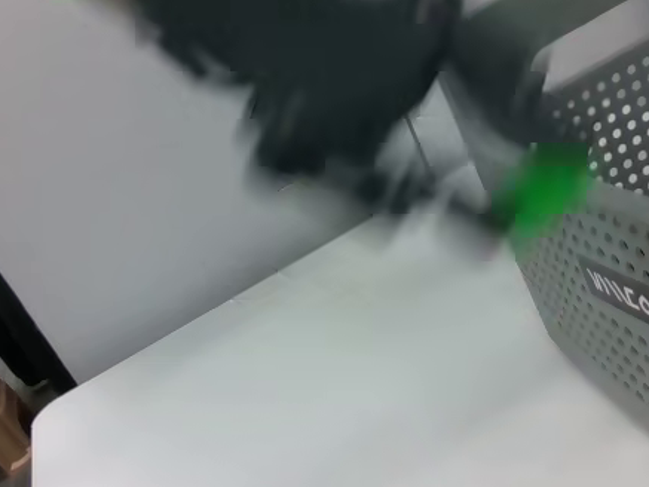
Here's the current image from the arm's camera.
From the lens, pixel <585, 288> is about forty centimetres away.
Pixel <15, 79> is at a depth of seventy-three centimetres.
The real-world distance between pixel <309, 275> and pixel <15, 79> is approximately twenty-nine centimetres.
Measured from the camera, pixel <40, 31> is seventy-two centimetres away.
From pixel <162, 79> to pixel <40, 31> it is ten centimetres.
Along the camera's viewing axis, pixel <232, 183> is eighty centimetres out.
